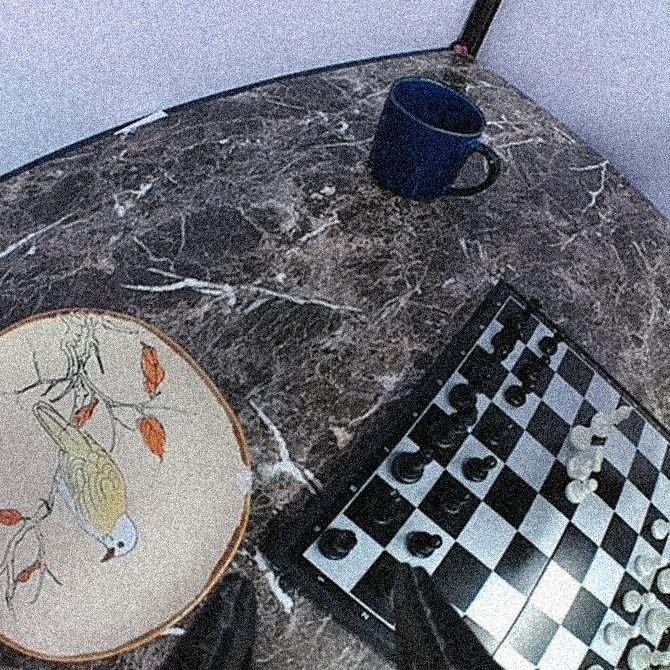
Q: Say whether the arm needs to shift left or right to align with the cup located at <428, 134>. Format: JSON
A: {"result": "right"}
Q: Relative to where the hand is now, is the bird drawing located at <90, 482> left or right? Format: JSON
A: {"result": "left"}
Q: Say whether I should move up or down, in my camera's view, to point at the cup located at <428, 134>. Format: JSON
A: {"result": "up"}
